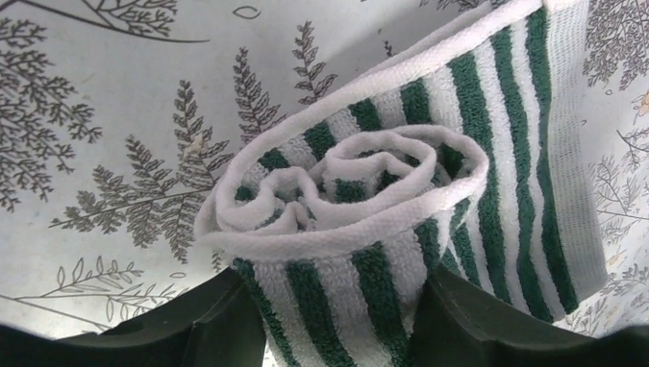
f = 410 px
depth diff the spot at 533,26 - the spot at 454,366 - 62 millimetres
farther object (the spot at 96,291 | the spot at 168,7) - the spot at 96,291
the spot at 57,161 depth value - 110 millimetres
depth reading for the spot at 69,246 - 122 millimetres
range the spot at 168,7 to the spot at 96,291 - 90 millimetres
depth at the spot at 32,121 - 103 millimetres
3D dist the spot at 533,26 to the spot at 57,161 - 149 millimetres
